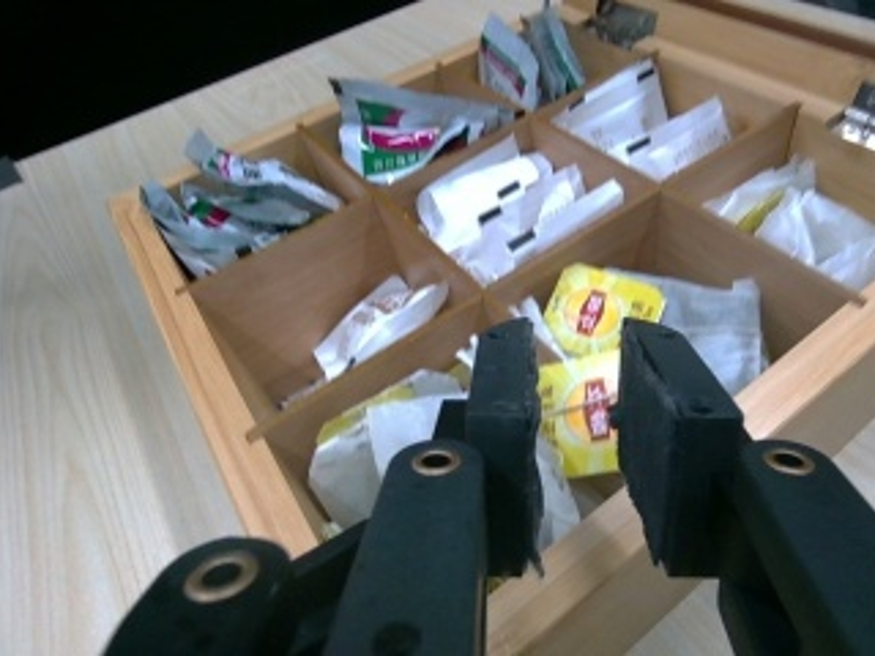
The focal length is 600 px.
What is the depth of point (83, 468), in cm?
23.7
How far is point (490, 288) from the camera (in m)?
0.17
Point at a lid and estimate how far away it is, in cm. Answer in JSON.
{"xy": [832, 53], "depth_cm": 21.1}
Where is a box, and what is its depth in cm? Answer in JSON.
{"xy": [851, 337], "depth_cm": 14.4}
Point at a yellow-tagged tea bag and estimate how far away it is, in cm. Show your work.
Pixel: (578, 381)
Opposite edges: (579, 359), (579, 474)
Size in pixels = 474 − 359 = 115 px
Actual size ≈ 2.8 cm
Depth = focal length × actual size ÷ size in pixels = 600 × 2.8 ÷ 115 = 14.6 cm
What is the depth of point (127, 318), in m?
0.30
